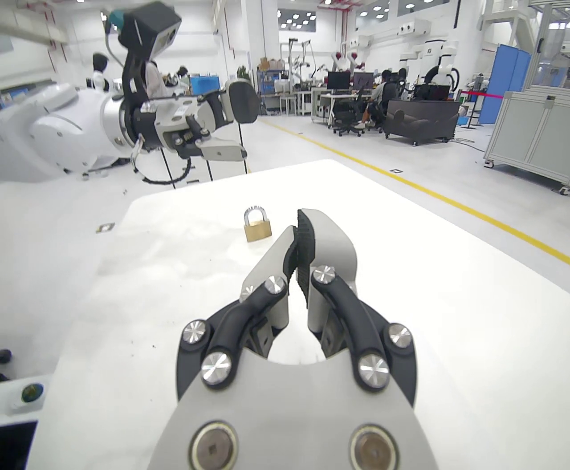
The surface at (436,123) sits 349 centimeters from the camera.
The estimated depth of the surface at (147,239) from the camera is 41 centimeters.
The surface at (205,114) is at a depth of 27 centimeters.
In camera coordinates, the surface at (334,254) has a depth of 9 centimeters.
The distance of the surface at (379,250) from the surface at (436,123) is about 429 centimeters.
